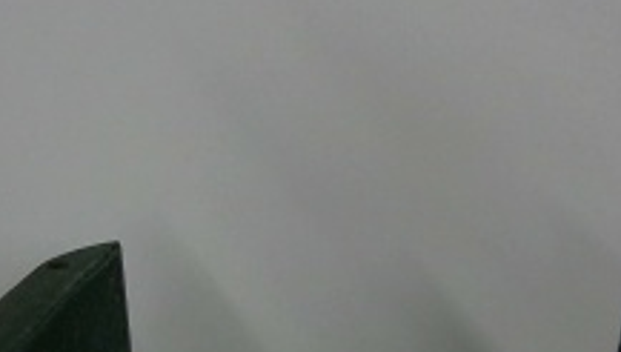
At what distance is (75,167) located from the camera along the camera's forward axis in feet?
0.400

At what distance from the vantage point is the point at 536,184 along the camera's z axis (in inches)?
5.71

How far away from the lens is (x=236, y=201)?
12.6 centimetres

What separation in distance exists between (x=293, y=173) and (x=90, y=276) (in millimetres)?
60

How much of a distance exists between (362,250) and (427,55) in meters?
0.057

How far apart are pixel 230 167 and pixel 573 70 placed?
0.097 meters

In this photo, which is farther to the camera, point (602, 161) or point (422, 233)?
point (602, 161)

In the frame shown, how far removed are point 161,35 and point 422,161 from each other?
0.211 feet

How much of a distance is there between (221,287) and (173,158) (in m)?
0.029

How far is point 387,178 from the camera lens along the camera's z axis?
0.448 ft

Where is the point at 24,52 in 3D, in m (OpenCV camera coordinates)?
(-0.059, -0.025, 0.131)

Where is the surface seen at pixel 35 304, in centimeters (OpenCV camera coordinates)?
(-3.2, 1.5, 7.1)

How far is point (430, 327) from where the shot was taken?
0.122 m

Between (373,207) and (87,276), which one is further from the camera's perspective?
(373,207)

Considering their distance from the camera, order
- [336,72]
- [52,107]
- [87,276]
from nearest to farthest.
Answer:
[87,276] < [52,107] < [336,72]

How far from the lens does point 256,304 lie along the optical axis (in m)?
0.117

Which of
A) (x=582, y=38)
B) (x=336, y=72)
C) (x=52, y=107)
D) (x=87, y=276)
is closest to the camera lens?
(x=87, y=276)

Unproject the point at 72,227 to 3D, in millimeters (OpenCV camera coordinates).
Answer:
(-44, 10, 116)

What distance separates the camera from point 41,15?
13.7 centimetres

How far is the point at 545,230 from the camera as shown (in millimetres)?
139

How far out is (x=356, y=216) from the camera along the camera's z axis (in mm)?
131

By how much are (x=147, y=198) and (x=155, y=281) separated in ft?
0.056
